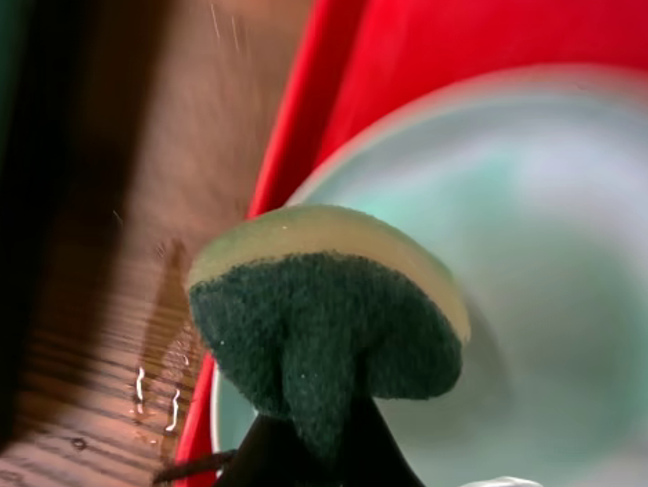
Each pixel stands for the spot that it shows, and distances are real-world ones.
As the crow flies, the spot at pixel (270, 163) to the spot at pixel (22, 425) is 12 cm.
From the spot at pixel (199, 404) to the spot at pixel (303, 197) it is 7 cm.
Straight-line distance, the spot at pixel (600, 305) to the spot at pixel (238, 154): 12 cm.
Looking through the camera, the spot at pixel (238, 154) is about 14 cm away.
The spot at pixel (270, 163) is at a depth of 13 cm.
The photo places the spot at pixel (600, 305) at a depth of 13 cm.
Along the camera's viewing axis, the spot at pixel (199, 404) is 14 cm out.
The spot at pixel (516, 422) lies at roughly 14 cm from the camera.
